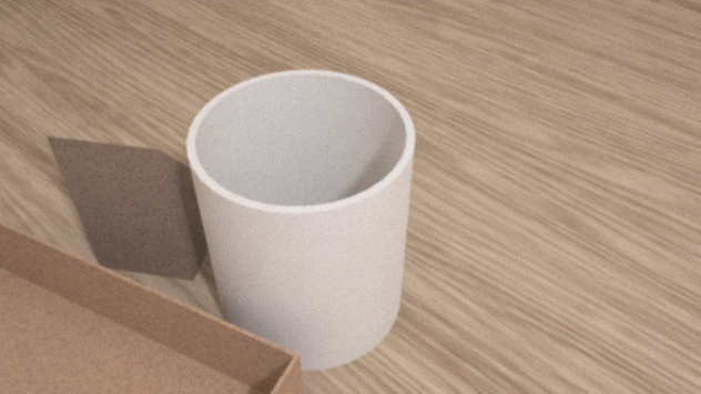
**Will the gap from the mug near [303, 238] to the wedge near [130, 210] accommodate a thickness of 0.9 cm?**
Yes

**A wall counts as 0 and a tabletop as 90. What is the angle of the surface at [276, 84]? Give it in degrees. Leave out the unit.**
0

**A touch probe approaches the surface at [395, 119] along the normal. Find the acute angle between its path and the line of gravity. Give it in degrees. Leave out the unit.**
89

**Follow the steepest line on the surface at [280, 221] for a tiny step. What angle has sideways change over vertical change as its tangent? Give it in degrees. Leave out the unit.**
0

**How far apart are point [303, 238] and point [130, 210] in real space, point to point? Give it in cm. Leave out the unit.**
10.4

